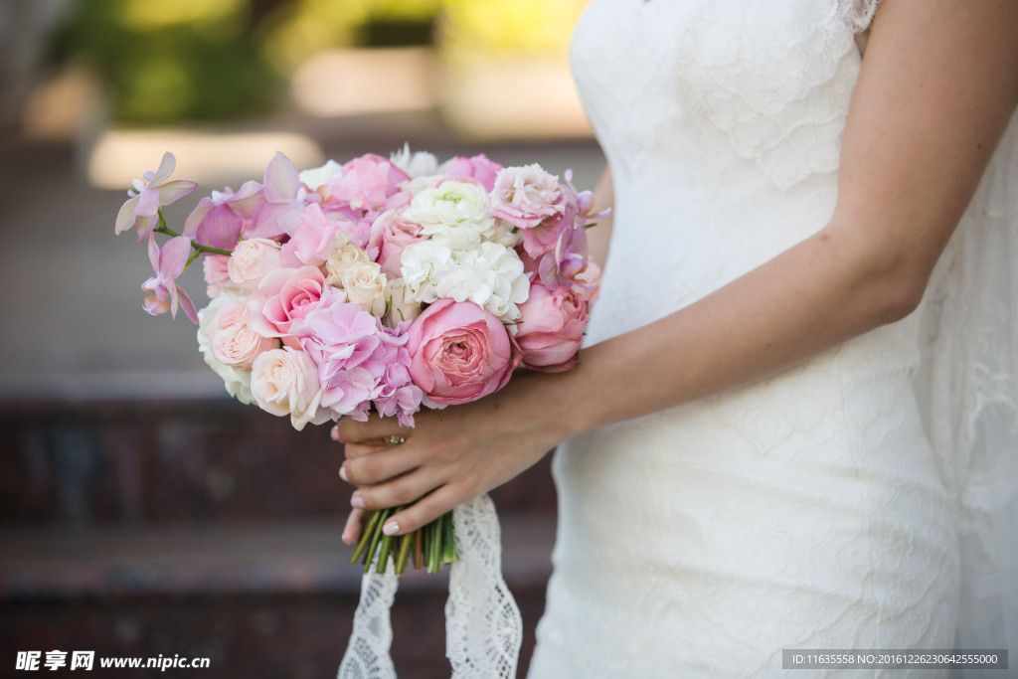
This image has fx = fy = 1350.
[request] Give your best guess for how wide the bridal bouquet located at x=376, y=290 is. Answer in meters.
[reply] Approx. 0.285 m
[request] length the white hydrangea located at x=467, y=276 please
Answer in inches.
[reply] Approx. 3.2 in
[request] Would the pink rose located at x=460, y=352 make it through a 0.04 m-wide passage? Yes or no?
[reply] No
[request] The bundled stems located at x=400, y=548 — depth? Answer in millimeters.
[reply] Approx. 1006 mm
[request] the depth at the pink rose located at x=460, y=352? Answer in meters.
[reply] Approx. 0.844 m
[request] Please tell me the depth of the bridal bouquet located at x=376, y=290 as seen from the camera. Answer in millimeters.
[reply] Approx. 863 mm
